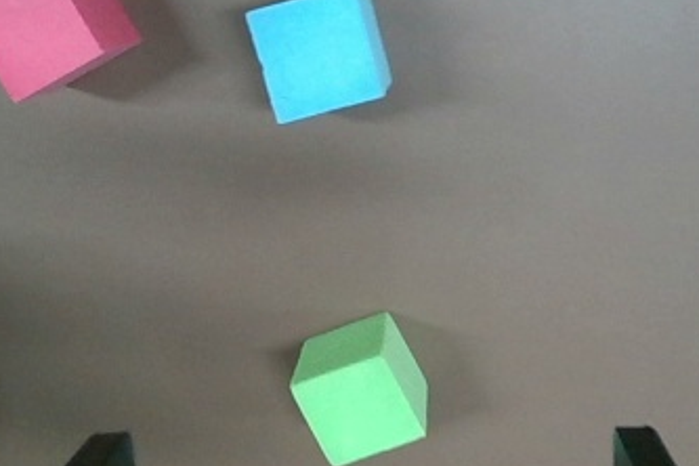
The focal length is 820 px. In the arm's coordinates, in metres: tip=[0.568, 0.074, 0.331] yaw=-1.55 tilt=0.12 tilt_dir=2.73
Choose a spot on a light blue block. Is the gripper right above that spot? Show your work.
Light blue block: at (315, 40)
Going straight down, the gripper lands at: (435, 118)
Offset right in the picture ≈ -0.059 m
Offset up in the picture ≈ 0.053 m
Picture right, in the arm's axes = (cos(yaw), sin(yaw)) = (cos(-1.55), sin(-1.55)) = (0.021, -1.000)
Picture up, in the arm's axes = (-sin(yaw), cos(yaw)) = (1.000, 0.021)
Move = offset right × picture right + offset up × picture up = -0.059 × (0.021, -1.000) + 0.053 × (1.000, 0.021) = (0.052, 0.060) m
New position = tip + move = (0.568, 0.074) + (0.052, 0.060) = (0.620, 0.134) m
Length of the move = √(0.052² + 0.060²) = 0.079 m
Lined up (within 0.02 m)? 0.079 ≥ 0.02, so no
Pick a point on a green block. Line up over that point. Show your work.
Green block: at (357, 383)
Going straight down, the gripper lands at: (435, 118)
Offset right in the picture ≈ -0.044 m
Offset up in the picture ≈ -0.141 m
Picture right, in the arm's axes = (cos(yaw), sin(yaw)) = (cos(-1.55), sin(-1.55)) = (0.021, -1.000)
Picture up, in the arm's axes = (-sin(yaw), cos(yaw)) = (1.000, 0.021)
Move = offset right × picture right + offset up × picture up = -0.044 × (0.021, -1.000) + (-0.141) × (1.000, 0.021) = (-0.142, 0.041) m
New position = tip + move = (0.568, 0.074) + (-0.142, 0.041) = (0.426, 0.115) m
Length of the move = √((-0.142)² + 0.041²) = 0.148 m
Already lined up (within 0.02 m)? 0.148 ≥ 0.02, so no
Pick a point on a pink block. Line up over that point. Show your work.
Pink block: at (45, 19)
Going straight down, the gripper lands at: (435, 118)
Offset right in the picture ≈ -0.200 m
Offset up in the picture ≈ 0.065 m
Picture right, in the arm's axes = (cos(yaw), sin(yaw)) = (cos(-1.55), sin(-1.55)) = (0.021, -1.000)
Picture up, in the arm's axes = (-sin(yaw), cos(yaw)) = (1.000, 0.021)
Move = offset right × picture right + offset up × picture up = -0.200 × (0.021, -1.000) + 0.065 × (1.000, 0.021) = (0.061, 0.201) m
New position = tip + move = (0.568, 0.074) + (0.061, 0.201) = (0.629, 0.275) m
Length of the move = √(0.061² + 0.201²) = 0.210 m
Already lined up (within 0.02 m)? 0.210 ≥ 0.02, so no
